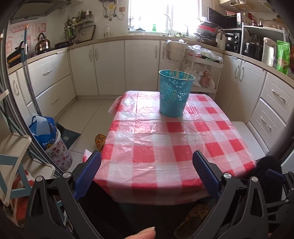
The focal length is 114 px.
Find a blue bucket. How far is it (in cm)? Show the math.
Position in the image: (175, 95)
Endpoints: (159, 93), (189, 93)
Apparent size = 189 - 159 = 30 px
Physical size ~ 10.6 cm
Depth = focal length * physical size / apparent size = 114 * 10.6 / 30 = 40.3 cm
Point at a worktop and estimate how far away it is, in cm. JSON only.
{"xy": [165, 147], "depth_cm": 31.5}
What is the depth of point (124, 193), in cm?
22.4
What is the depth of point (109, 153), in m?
0.279
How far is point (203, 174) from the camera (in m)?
0.084
